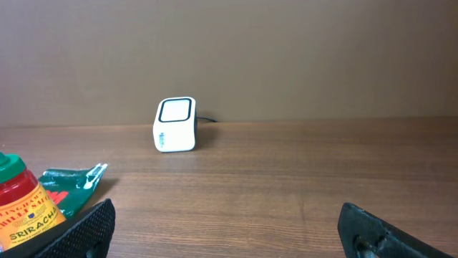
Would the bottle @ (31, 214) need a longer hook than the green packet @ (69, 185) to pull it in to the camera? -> no
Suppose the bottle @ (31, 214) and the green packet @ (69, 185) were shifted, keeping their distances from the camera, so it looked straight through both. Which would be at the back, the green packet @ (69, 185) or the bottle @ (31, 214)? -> the green packet
